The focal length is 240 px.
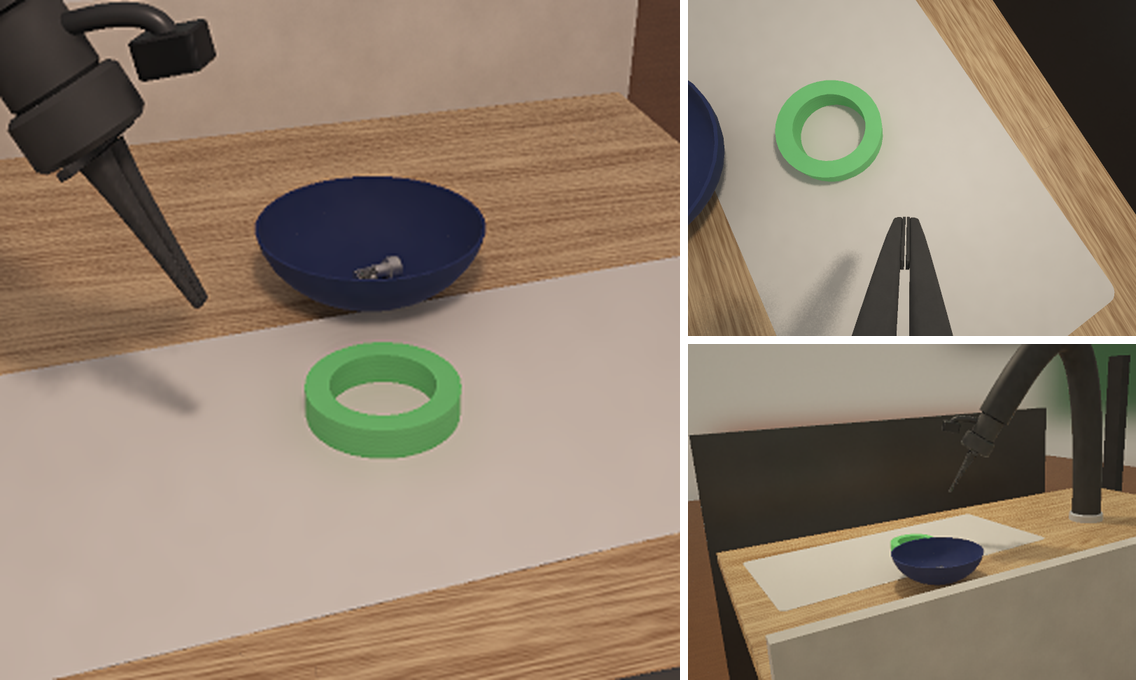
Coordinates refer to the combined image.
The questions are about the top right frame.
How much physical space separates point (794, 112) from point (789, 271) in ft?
0.539

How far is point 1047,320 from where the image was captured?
0.251 m

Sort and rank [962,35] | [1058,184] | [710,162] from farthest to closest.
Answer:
[962,35] > [1058,184] > [710,162]

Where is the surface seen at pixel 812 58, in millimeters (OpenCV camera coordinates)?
(-123, -136, 303)

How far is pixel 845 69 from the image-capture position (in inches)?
11.92

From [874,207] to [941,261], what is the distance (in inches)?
3.60

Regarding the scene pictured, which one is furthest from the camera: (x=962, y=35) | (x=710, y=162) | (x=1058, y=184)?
(x=962, y=35)

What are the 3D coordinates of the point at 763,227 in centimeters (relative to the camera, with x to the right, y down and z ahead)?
(-15.5, 6.2, 25.4)

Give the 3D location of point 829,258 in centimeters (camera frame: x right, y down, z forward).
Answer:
(-8.5, 9.3, 25.1)

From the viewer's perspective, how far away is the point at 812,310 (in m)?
0.239

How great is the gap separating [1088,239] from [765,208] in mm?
357

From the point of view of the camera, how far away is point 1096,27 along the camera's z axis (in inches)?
17.89

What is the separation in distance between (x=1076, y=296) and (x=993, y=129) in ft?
0.664

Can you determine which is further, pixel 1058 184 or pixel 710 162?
pixel 1058 184

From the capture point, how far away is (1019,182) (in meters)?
0.284

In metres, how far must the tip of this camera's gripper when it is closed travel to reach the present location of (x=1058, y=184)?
0.226

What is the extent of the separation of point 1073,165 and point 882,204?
0.233 metres

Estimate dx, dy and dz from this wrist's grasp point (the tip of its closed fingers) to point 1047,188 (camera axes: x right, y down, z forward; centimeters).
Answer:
(16.2, -0.7, 14.1)

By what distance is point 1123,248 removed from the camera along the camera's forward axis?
275 mm

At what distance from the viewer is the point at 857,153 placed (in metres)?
0.254

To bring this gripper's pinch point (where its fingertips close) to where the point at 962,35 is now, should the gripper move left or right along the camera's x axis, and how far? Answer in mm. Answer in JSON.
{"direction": "right", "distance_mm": 72}

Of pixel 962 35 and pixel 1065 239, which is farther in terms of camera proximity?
pixel 962 35

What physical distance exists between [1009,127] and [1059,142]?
0.064 m

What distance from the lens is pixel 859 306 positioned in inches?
9.56

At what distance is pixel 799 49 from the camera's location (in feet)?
1.000

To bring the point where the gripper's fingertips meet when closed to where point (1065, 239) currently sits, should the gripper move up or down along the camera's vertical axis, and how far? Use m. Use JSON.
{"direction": "down", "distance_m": 0.049}

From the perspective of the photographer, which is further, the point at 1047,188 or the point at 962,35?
the point at 962,35
